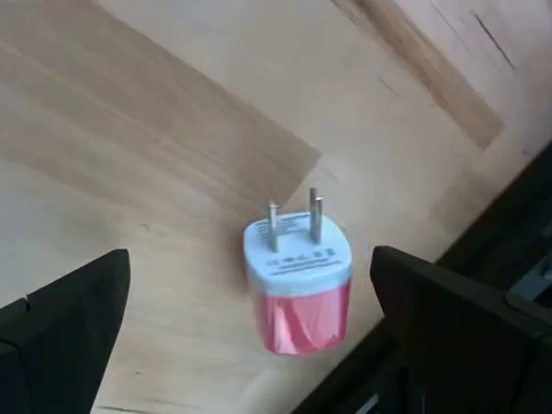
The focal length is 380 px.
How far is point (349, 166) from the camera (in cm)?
12.1
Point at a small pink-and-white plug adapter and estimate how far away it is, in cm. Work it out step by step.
Position in the image: (294, 243)
Opposite edges: (289, 214), (317, 351)
Apparent size = √((317 − 289)² + (351 − 214)²) = 140 px
True size ≈ 4.3 cm
Depth = focal length × true size / apparent size = 380 × 4.3 / 140 = 11.7 cm
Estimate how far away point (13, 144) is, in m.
0.09
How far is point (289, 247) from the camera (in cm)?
11.4
